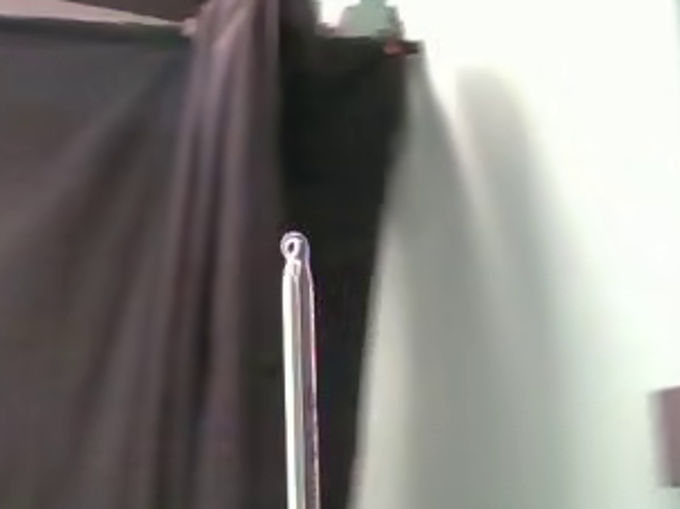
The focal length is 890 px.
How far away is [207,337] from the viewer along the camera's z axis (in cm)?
106.8

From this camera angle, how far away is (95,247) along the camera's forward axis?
128.1 cm

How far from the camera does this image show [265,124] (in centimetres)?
112.3

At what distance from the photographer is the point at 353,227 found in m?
1.379

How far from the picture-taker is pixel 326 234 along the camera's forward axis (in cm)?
136.0

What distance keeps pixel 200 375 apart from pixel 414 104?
24.12 inches

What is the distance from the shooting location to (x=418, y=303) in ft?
4.393

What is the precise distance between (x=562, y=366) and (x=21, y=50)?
0.932 metres

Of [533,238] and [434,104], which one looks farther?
[434,104]

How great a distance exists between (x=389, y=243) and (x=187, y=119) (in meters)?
0.389

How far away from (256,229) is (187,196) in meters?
0.177

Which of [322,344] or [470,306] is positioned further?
[322,344]

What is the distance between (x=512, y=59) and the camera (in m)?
1.196

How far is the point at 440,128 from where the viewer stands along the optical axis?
134.8 centimetres

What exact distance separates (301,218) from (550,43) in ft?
1.453

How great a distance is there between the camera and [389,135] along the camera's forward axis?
1449mm

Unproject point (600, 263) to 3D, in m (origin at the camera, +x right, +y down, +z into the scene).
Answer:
(0.280, 0.010, 0.992)

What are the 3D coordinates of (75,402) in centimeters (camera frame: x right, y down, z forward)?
(-37.1, 20.8, 120.7)

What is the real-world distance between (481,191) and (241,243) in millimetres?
364

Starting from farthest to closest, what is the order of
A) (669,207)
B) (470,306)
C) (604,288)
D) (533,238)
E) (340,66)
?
(340,66) > (470,306) > (533,238) > (604,288) > (669,207)

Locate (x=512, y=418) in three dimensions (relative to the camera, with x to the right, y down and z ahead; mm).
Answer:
(206, 197, 1091)

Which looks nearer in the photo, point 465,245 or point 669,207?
point 669,207

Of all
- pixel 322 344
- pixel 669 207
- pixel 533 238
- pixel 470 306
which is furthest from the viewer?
pixel 322 344
